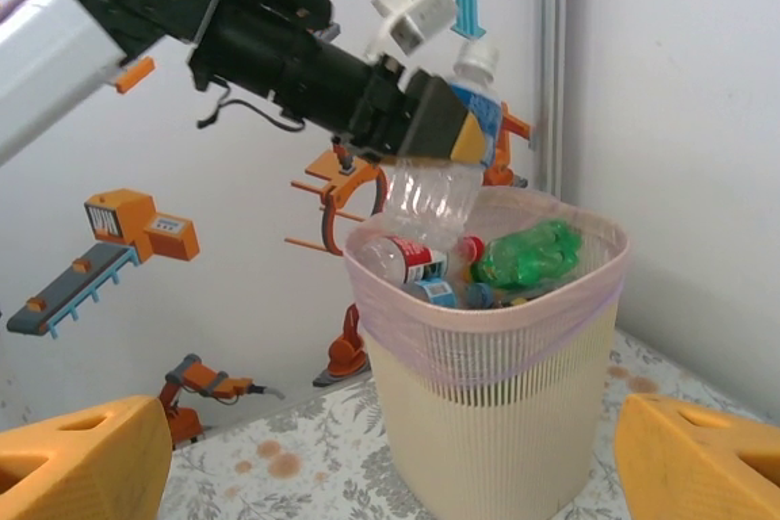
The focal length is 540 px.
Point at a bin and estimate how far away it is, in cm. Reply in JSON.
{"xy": [490, 392], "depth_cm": 44.2}
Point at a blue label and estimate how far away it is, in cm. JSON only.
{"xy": [485, 107], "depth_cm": 39.8}
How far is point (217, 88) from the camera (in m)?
0.67
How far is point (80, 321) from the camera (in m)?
0.69
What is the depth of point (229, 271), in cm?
75.5
